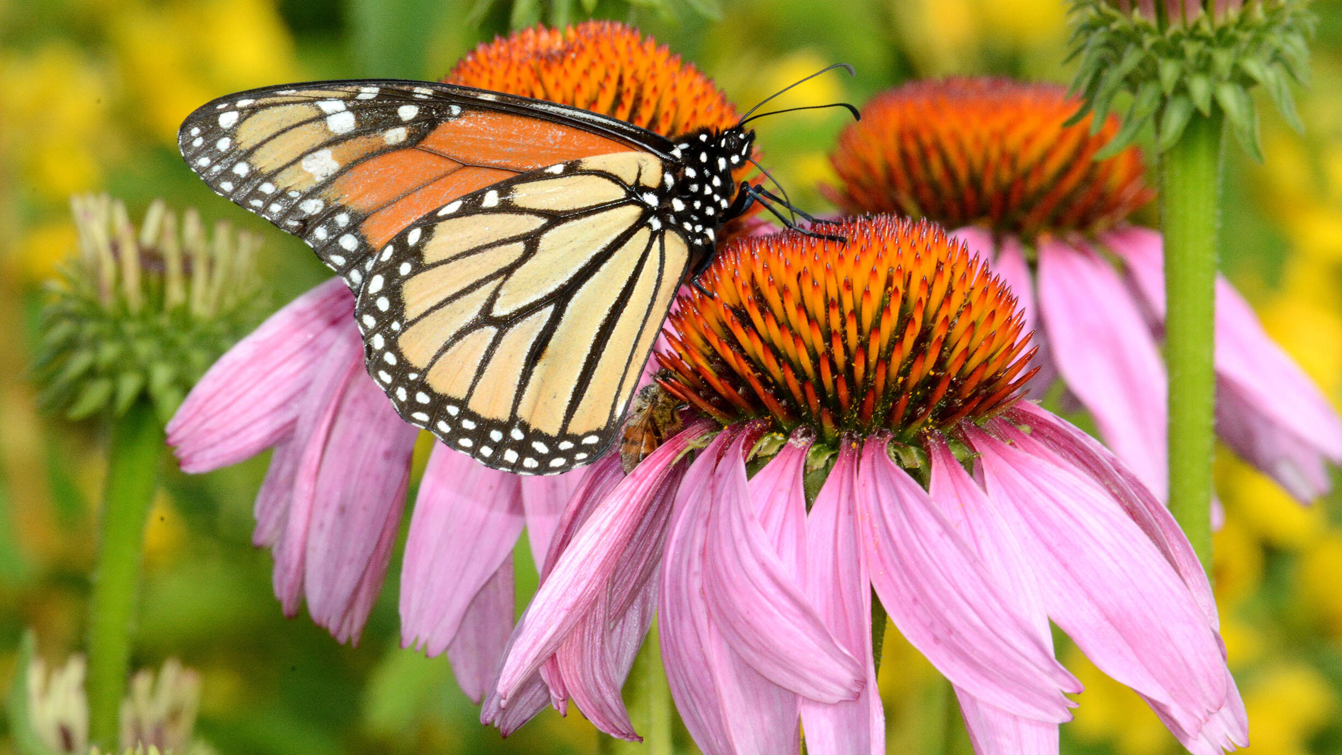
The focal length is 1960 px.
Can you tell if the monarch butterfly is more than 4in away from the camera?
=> Yep.
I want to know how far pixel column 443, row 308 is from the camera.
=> 7.2in.
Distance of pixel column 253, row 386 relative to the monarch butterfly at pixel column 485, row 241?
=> 1.0in.
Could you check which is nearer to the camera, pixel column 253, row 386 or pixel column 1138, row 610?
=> Pixel column 1138, row 610.
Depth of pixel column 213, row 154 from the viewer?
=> 7.1in.
